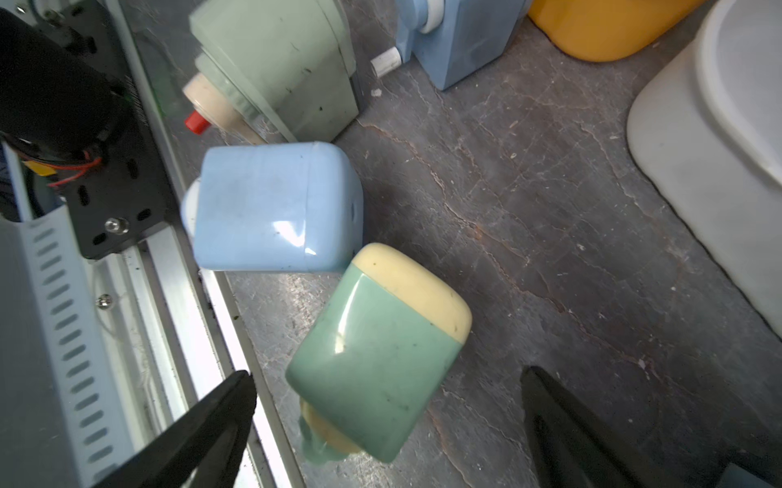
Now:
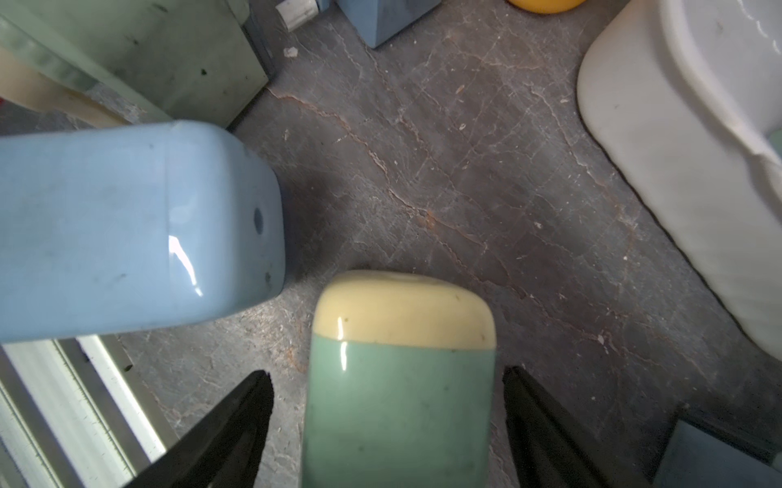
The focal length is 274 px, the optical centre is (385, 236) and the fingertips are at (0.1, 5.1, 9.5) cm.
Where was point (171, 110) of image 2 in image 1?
[296, 133]
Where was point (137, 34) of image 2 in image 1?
[291, 86]
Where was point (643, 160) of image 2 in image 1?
[691, 195]
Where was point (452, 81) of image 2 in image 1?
[507, 118]
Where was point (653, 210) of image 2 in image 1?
[706, 245]
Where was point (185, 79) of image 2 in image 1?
[309, 113]
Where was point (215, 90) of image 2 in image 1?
[324, 121]
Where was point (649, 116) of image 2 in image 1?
[693, 154]
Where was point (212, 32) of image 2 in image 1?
[331, 83]
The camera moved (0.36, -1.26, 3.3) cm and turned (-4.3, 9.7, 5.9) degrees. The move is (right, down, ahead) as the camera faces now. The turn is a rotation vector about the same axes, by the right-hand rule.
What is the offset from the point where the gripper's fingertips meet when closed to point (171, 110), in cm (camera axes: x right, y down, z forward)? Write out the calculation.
Same point in image 1: (296, 133)
Lens distortion: small
Corrected for the turn = (296, 133) rotated by (4.3, -9.7, -5.9) degrees = (224, 113)
Shift in x = 224 − 171 = 53 px
Pixels from centre = 224 − 385 = -161 px
Depth = (focal length × move right − pixels from centre × move ahead) / shift = (274 × 0.36 − (-161) × 3.3) / 53 = (98.64 − (-531.3)) / 53 = 629.94 / 53 = 11.9 cm
Right of the camera ≈ -9.3 cm
Down from the camera ≈ -5.1 cm
Offset = (right, down, depth) − fingertips = (-9.3, -5.1, 11.9) − (0.1, 5.1, 9.5) = (-9.4, -10.2, 2.4) cm
Would closing now pinch that exact spot? no
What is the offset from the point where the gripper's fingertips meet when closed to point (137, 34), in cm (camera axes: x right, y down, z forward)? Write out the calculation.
Same point in image 1: (291, 86)
Lens distortion: small
Corrected for the turn = (291, 86) rotated by (4.3, -9.7, -5.9) degrees = (211, 58)
Shift in x = 211 − 137 = 74 px
Pixels from centre = 211 − 385 = -174 px
Depth = (focal length × move right − pixels from centre × move ahead) / shift = (274 × 0.36 − (-174) × 3.3) / 74 = (98.64 − (-574.2)) / 74 = 672.84 / 74 = 9.1 cm
Right of the camera ≈ -8.3 cm
Down from the camera ≈ -6.3 cm
Offset = (right, down, depth) − fingertips = (-8.3, -6.3, 9.1) − (0.1, 5.1, 9.5) = (-8.4, -11.4, -0.4) cm
Would closing now pinch that exact spot? no
